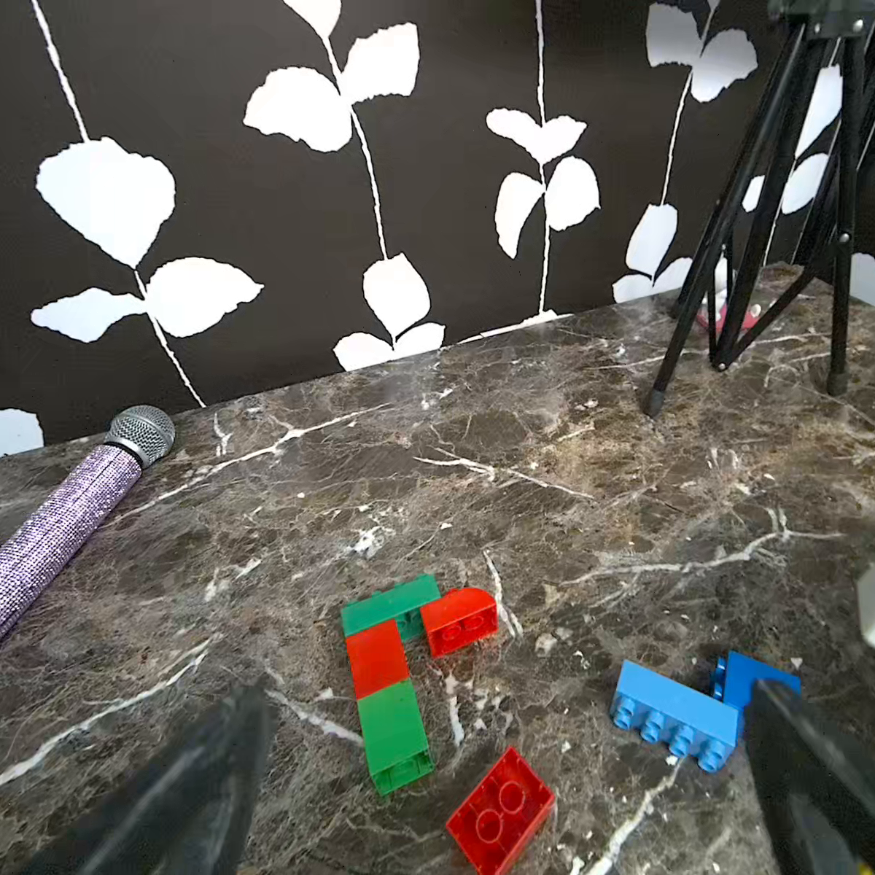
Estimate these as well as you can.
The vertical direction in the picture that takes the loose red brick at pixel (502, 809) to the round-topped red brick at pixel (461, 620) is up.
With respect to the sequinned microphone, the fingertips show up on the right side of the frame.
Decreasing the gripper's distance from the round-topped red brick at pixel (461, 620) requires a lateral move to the left.
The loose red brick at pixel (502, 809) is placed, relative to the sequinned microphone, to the right in this shot.
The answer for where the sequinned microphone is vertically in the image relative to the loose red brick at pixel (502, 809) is up.
